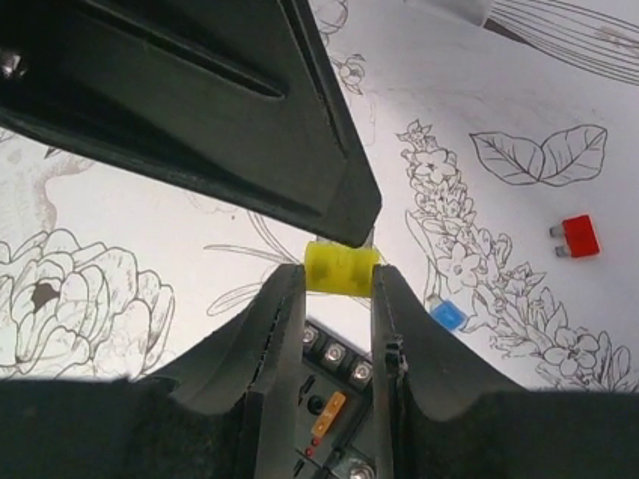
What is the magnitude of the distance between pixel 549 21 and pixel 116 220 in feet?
0.835

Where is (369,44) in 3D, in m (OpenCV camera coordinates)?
(0.028, -0.108, 0.322)

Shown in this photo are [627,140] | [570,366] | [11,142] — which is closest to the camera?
[570,366]

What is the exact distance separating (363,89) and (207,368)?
0.254m

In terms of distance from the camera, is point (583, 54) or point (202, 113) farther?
point (583, 54)

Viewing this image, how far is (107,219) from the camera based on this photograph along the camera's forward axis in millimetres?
322

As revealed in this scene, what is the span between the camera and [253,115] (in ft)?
0.377

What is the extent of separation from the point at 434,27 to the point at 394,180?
9.2 centimetres

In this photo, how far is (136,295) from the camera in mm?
306

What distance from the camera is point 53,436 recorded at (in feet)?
0.110

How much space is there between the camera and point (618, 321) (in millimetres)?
259

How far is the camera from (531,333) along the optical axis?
0.265 m

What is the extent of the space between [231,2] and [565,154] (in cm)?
22.3

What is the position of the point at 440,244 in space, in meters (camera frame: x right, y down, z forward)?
(0.058, 0.002, 0.284)

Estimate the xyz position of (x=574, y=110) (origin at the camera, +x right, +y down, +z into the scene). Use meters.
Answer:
(0.128, -0.065, 0.289)

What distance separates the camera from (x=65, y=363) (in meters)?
0.303

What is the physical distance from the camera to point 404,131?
0.303 meters

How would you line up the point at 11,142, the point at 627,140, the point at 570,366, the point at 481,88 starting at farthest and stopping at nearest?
the point at 11,142 → the point at 481,88 → the point at 627,140 → the point at 570,366

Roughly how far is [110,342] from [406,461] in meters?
0.267

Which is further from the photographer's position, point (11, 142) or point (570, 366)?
point (11, 142)

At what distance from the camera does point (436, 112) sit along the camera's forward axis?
30.3cm

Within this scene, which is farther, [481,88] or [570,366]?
[481,88]

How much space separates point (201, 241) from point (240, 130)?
0.653ft
